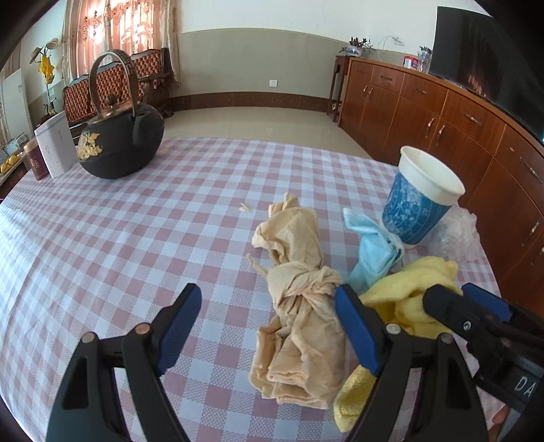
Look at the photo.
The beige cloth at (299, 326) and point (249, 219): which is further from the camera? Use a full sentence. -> Of the beige cloth at (299, 326) and point (249, 219), the one with the larger depth is point (249, 219).
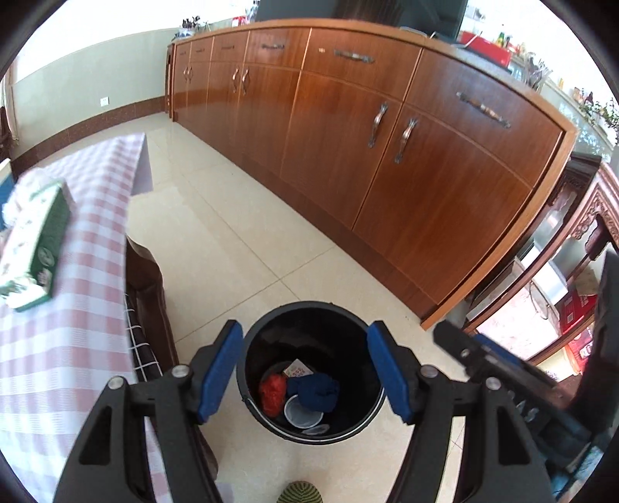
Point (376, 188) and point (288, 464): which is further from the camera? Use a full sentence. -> Of point (376, 188) and point (288, 464), the one with the larger depth is point (376, 188).
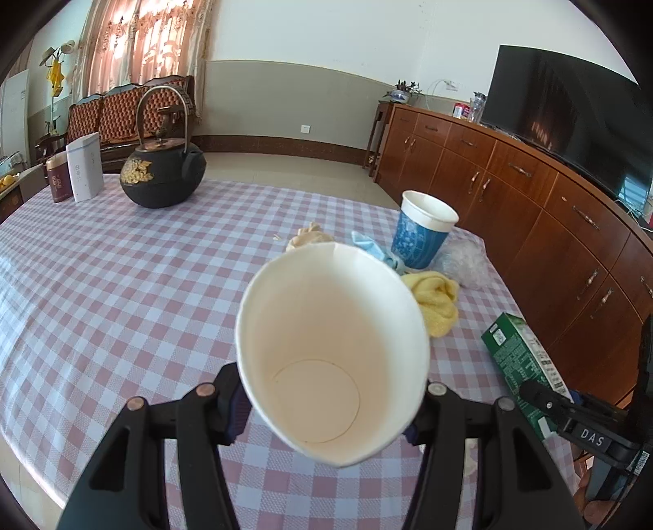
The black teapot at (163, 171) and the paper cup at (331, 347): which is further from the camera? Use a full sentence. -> Of the black teapot at (163, 171) and the paper cup at (331, 347), the one with the larger depth is the black teapot.
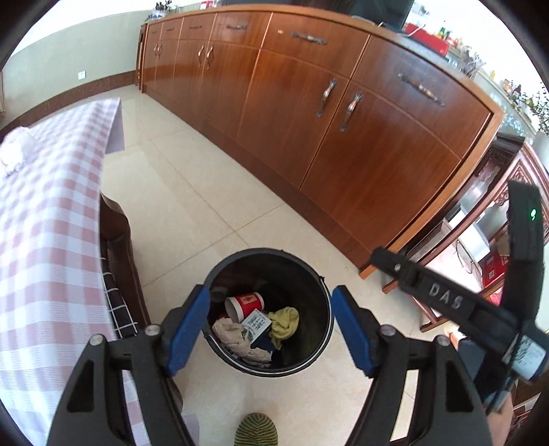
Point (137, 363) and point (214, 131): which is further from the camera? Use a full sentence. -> Of point (137, 363) and point (214, 131), the one with the larger depth is point (214, 131).
